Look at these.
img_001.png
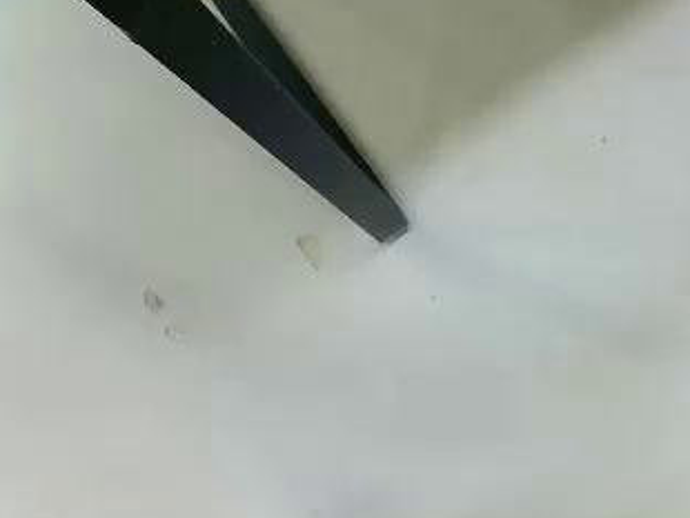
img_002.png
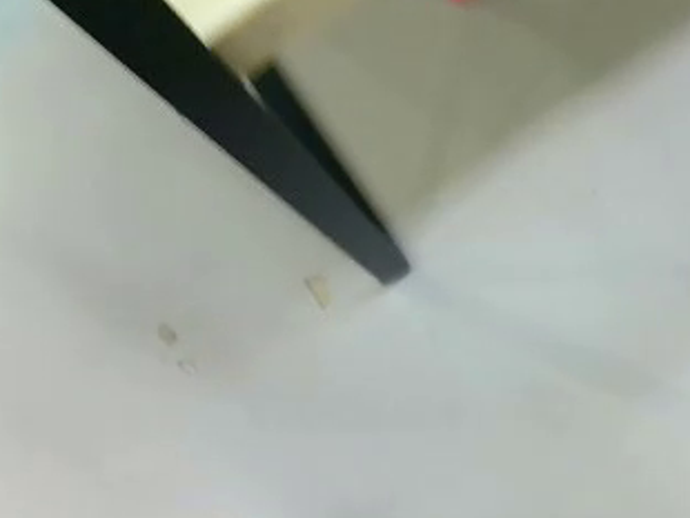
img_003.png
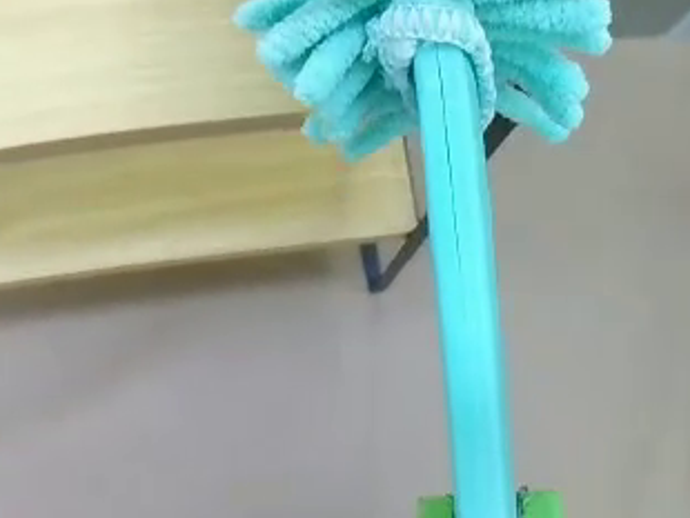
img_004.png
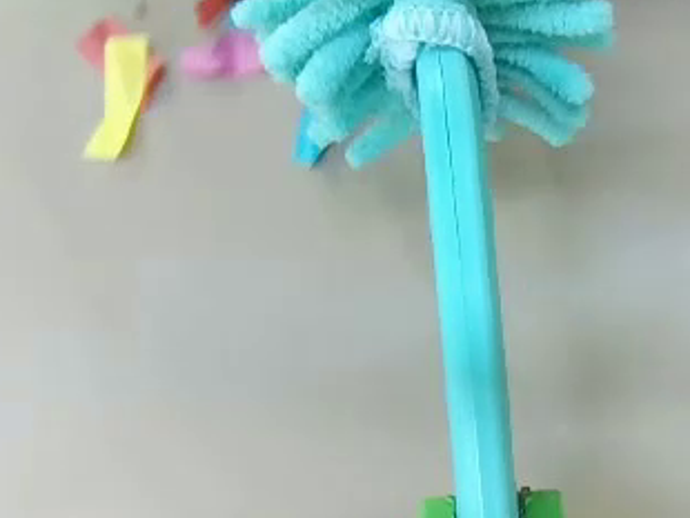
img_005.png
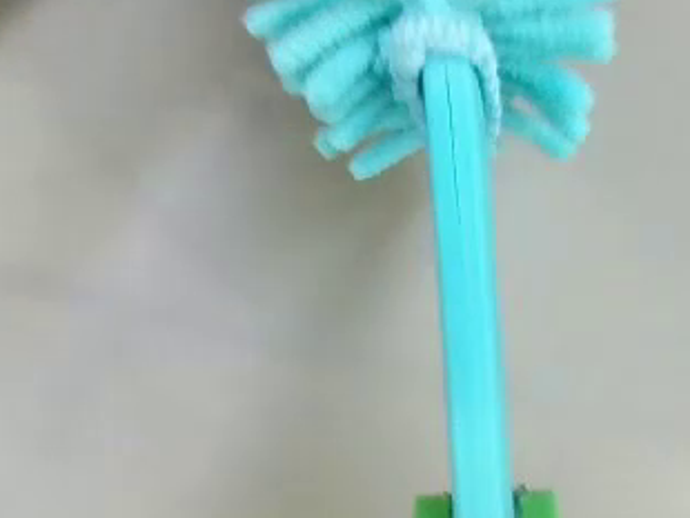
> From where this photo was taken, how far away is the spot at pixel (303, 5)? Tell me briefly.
Roughly 15.3 cm from the viewpoint.
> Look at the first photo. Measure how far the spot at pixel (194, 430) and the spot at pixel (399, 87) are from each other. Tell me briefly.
Best guess: 13.3 cm.
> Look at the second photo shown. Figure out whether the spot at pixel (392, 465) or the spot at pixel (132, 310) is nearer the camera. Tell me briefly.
The spot at pixel (392, 465) is in front.
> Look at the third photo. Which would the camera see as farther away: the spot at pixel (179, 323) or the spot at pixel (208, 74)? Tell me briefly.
The spot at pixel (179, 323) sits farther back.
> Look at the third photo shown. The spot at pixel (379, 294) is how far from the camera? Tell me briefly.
About 61.4 cm from the camera.
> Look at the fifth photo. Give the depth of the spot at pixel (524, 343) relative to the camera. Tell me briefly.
I'd estimate 30.4 cm.
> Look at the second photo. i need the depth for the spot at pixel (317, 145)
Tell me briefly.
29.3 cm or so.
